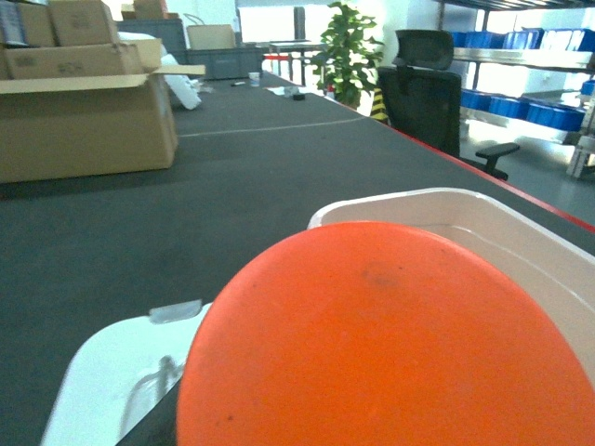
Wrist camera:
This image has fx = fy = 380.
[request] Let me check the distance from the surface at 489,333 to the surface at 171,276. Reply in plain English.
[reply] The Euclidean distance from the surface at 489,333 to the surface at 171,276 measures 57.9cm.
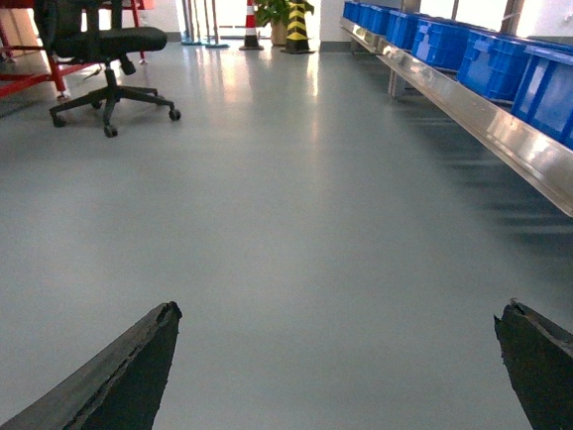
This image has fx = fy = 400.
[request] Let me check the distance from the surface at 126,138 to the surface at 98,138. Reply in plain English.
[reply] The Euclidean distance from the surface at 126,138 to the surface at 98,138 measures 13.5cm.
